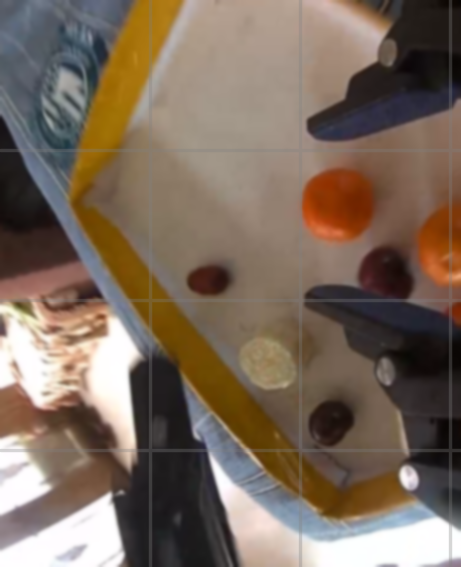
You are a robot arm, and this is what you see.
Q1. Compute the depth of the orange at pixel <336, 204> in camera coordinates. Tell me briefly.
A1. Depth: 16.0 centimetres.

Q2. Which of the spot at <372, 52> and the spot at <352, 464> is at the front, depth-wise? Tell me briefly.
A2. The spot at <372, 52>, I think.

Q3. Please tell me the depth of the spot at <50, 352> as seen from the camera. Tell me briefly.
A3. 173.4 centimetres from the camera.

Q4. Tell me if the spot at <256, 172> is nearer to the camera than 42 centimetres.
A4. yes

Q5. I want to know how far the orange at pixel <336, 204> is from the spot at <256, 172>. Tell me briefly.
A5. 6.6 centimetres

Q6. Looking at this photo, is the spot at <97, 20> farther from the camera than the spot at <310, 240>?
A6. yes

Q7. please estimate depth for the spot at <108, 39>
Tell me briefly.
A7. Somewhere near 25.1 centimetres.

